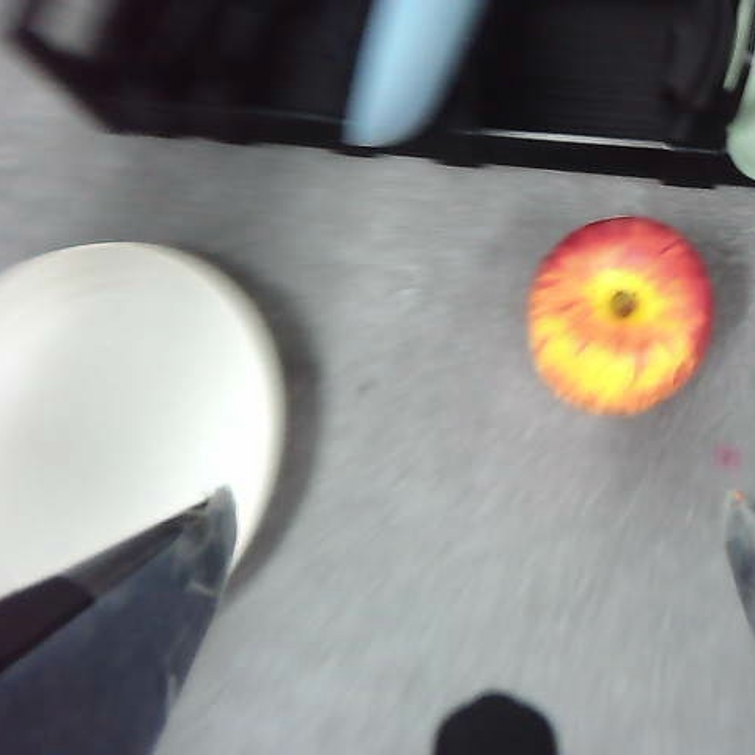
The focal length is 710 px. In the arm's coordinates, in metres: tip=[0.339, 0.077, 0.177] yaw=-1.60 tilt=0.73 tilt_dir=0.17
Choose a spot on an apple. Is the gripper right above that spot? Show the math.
Apple: pixel (620, 302)
Spot straight below the gripper: (549, 575)
Error right in the image ~ 0.032 m
Error up in the image ~ 0.088 m
Image right, in the arm's axes = (cos(yaw), sin(yaw)) = (cos(-1.60), sin(-1.60)) = (-0.029, -1.000)
Image up, in the arm's axes = (-sin(yaw), cos(yaw)) = (1.000, -0.029)
Move = error right * image right + error up * image up = 0.032 * (-0.029, -1.000) + 0.088 * (1.000, -0.029) = (0.087, -0.035) m
New position = tip + move = (0.339, 0.077) + (0.087, -0.035) = (0.426, 0.042) m
Distance to move = sqrt(0.087**2 + (-0.035)**2) = 0.094 m
Lined up (within 0.02 m)? 0.094 >= 0.02, so no
